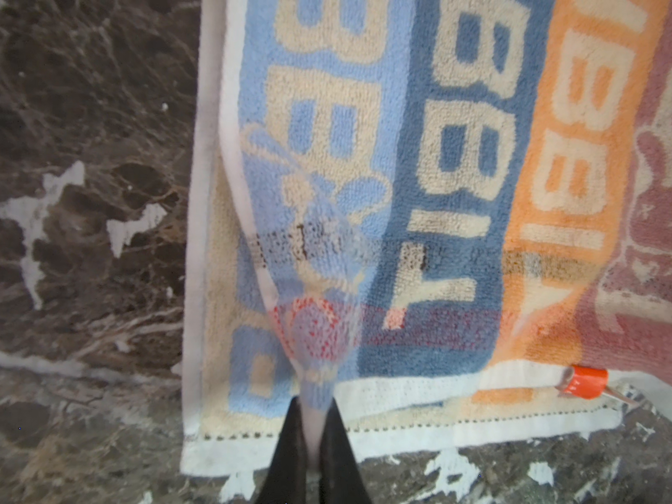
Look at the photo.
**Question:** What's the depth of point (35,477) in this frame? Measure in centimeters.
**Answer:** 8.9cm

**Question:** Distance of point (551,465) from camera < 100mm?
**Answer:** nope

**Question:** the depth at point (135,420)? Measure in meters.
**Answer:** 0.098m

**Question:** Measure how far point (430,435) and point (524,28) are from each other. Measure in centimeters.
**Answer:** 17.2cm

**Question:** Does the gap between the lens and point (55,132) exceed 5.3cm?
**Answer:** yep

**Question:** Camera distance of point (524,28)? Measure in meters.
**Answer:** 0.116m

